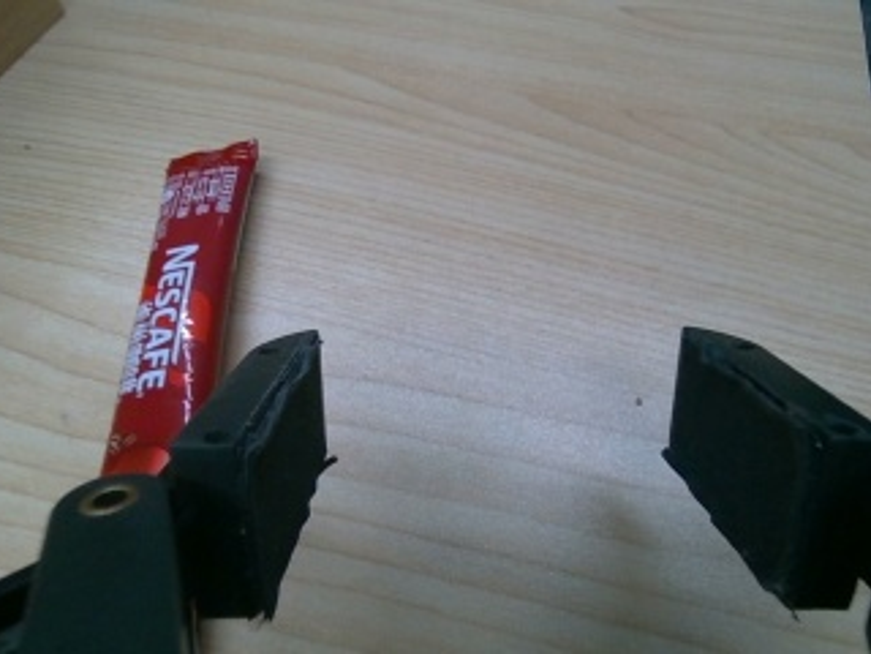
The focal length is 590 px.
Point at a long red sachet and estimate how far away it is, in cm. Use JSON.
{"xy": [181, 314], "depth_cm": 13.2}
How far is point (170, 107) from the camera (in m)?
0.188
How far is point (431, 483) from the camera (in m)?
0.123
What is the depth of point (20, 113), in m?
0.188
